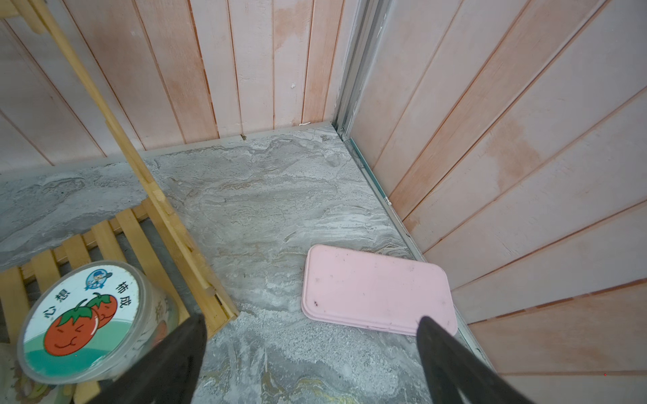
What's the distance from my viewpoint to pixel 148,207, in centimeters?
33.5 cm
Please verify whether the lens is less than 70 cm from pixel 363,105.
Yes
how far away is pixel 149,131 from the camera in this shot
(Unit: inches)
15.8 in
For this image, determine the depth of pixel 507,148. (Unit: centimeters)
26.5 cm
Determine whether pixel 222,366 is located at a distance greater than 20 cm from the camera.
Yes
